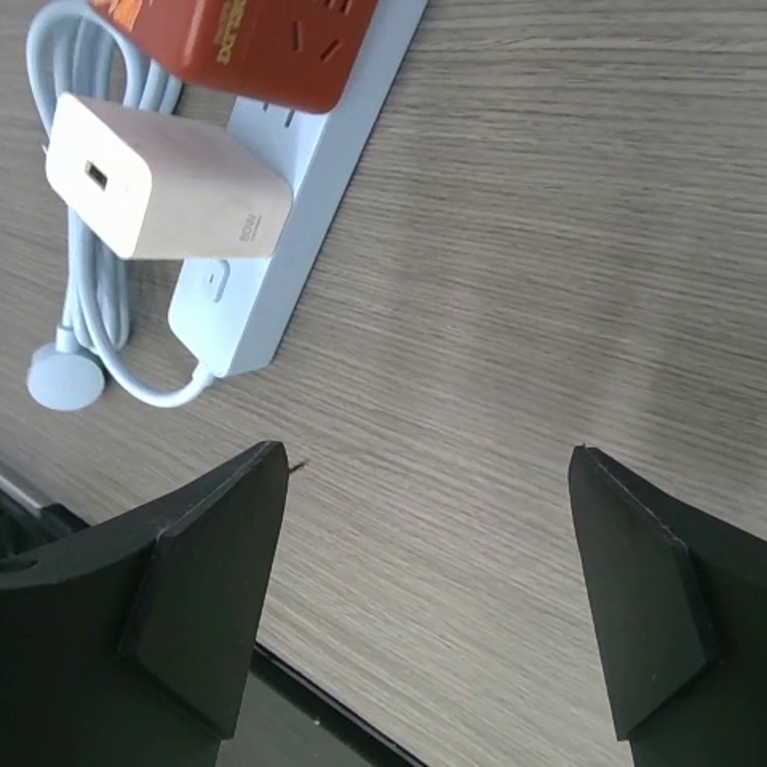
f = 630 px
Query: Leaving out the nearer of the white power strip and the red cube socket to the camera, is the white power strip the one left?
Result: Yes.
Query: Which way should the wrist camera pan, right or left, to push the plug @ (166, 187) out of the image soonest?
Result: Right.
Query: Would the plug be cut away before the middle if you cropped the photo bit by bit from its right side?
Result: No.
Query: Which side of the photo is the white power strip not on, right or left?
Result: Right.
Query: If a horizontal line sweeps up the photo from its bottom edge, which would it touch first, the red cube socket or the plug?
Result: The plug.
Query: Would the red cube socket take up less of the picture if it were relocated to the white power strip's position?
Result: Yes.
